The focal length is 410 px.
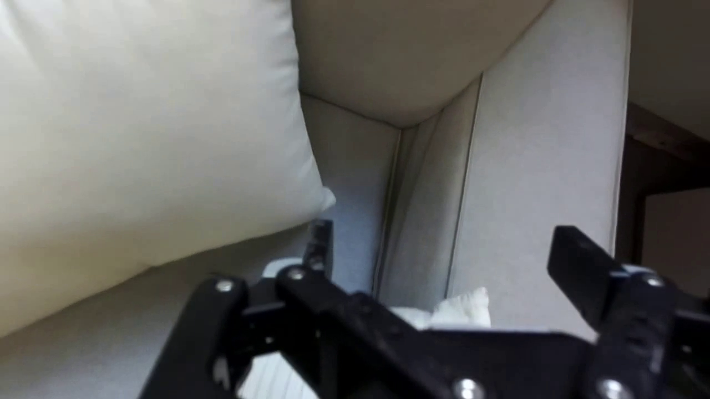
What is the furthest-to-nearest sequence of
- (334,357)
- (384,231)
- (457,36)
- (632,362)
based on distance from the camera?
1. (384,231)
2. (457,36)
3. (334,357)
4. (632,362)

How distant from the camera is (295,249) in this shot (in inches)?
17.88

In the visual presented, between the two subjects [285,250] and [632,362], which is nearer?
[632,362]

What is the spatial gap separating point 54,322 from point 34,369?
1.56 inches

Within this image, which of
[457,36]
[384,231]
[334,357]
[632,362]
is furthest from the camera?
[384,231]

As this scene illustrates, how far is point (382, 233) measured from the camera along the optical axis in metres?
0.502

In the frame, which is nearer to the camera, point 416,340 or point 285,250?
point 416,340

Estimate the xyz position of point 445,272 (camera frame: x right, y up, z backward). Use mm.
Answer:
(86, -70, -401)

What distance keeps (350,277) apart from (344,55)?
0.812 ft

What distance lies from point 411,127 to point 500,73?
5.51 inches

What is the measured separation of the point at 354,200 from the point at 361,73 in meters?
0.146

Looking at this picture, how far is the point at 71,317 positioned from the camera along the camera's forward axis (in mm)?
366

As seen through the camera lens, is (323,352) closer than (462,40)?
Yes

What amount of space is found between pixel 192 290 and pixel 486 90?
365 mm

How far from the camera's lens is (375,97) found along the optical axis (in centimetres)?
48.7

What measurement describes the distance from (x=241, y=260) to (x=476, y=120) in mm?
289

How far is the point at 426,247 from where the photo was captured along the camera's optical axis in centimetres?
43.7

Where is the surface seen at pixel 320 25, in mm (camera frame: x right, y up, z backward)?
(-36, 169, -390)

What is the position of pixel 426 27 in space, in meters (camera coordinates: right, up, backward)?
(0.063, 0.160, -0.375)

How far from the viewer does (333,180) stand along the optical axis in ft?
1.577

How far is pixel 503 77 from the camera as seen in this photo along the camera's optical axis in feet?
1.387

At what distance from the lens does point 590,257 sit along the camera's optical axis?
0.434ft

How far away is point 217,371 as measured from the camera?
82mm
